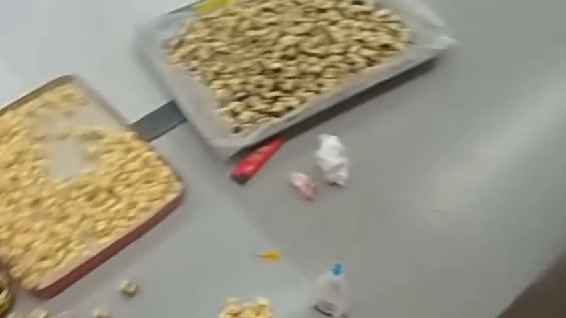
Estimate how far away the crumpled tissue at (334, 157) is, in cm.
57.8
